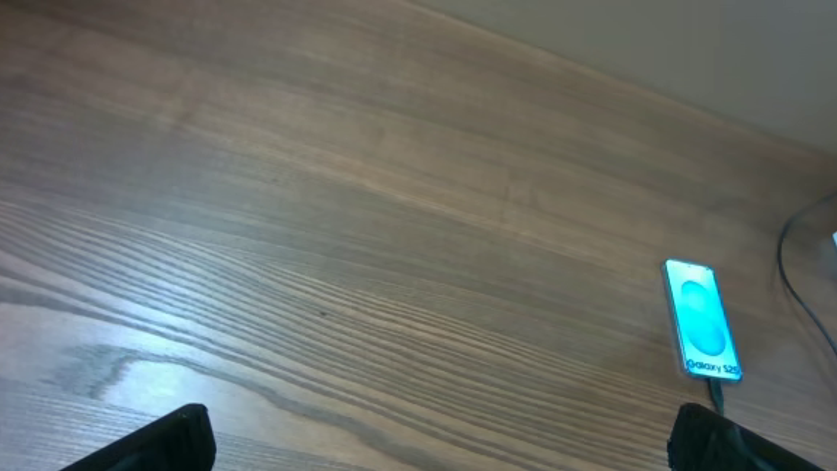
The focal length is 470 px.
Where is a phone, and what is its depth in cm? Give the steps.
Position in the image: (698, 313)
Opposite edges: (682, 260), (715, 377)
Size in pixels = sqrt((715 - 682)**2 + (377 - 260)**2) = 122 px
Real size ~ 14.5 cm
Distance from the camera = focal length * real size / size in pixels = 470 * 14.5 / 122 = 55.9 cm
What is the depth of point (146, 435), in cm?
7.7
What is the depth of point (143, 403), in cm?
36.0
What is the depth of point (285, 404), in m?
0.39
